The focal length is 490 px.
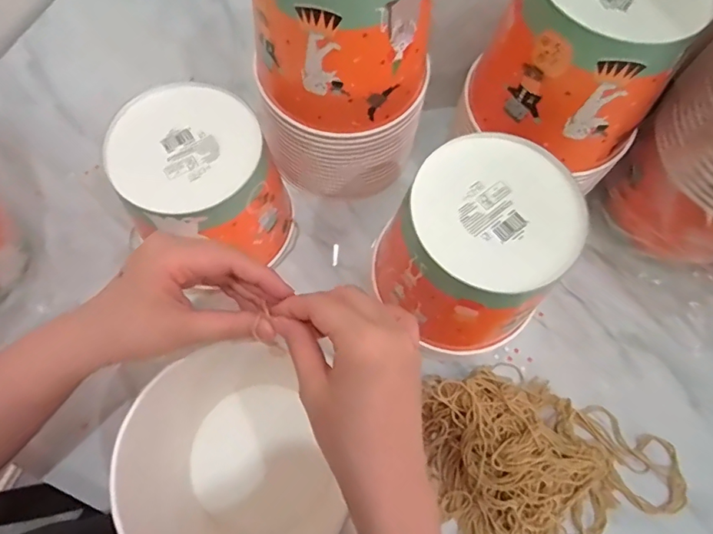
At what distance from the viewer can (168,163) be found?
0.42m

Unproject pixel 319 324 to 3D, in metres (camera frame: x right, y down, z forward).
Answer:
(-0.022, 0.034, 0.291)

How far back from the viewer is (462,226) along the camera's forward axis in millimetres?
364

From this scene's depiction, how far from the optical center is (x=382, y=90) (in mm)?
403

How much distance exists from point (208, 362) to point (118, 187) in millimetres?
157

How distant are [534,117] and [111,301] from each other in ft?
1.13

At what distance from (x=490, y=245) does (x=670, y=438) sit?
30.3 centimetres

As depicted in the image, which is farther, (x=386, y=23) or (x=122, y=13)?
(x=122, y=13)

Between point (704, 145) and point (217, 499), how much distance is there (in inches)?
19.38

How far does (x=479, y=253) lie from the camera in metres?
0.35

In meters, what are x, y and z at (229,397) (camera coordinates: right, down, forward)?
(-0.120, 0.123, 0.466)

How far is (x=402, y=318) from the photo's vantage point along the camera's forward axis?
13.57 inches

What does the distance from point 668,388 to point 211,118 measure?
0.51 meters

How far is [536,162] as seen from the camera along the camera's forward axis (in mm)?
385

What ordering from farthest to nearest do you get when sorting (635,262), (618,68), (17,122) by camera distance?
1. (17,122)
2. (635,262)
3. (618,68)

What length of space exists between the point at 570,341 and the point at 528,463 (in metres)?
0.16

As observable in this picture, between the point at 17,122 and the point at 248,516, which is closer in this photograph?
the point at 248,516

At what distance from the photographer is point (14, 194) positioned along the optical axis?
1.735ft

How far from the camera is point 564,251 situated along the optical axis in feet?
1.17

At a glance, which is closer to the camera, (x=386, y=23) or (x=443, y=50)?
(x=386, y=23)

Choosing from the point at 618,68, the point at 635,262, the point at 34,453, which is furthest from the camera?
the point at 635,262

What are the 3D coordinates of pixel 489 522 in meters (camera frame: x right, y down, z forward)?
(0.116, 0.225, 0.433)

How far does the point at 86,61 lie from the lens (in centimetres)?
59.9
